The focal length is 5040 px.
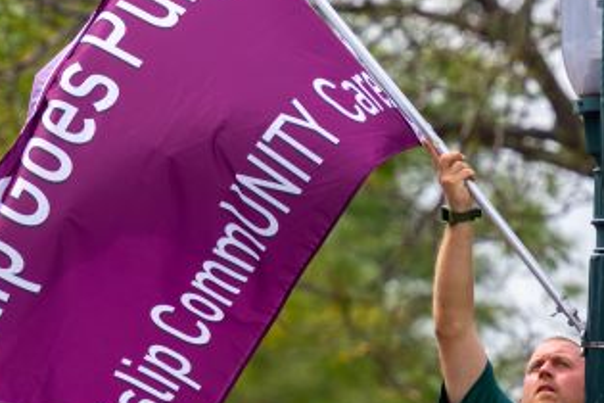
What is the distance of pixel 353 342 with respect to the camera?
28876mm

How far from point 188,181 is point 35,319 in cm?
60

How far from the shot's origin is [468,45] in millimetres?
27130

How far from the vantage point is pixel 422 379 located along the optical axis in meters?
27.6

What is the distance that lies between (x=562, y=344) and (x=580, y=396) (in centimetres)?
14

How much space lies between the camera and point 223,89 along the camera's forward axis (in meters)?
13.6

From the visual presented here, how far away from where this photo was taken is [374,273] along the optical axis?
31952 mm

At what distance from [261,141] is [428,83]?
1263 cm

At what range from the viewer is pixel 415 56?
87.6 ft

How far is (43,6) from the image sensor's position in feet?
91.0

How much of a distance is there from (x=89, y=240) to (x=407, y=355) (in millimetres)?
15016

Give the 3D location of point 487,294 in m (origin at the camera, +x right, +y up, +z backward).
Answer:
(1.13, -0.57, -30.71)

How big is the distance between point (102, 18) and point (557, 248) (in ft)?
42.4

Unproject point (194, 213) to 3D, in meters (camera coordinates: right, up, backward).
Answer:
(-0.29, -0.03, -13.48)

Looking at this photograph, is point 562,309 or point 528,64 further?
point 528,64

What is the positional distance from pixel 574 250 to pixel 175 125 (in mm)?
14133

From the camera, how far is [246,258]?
13.4 m

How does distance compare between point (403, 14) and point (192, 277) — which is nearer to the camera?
point (192, 277)

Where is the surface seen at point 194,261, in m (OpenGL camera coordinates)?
(-0.29, -0.16, -13.43)

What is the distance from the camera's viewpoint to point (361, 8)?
26.7 meters

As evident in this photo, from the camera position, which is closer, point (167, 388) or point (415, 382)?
point (167, 388)
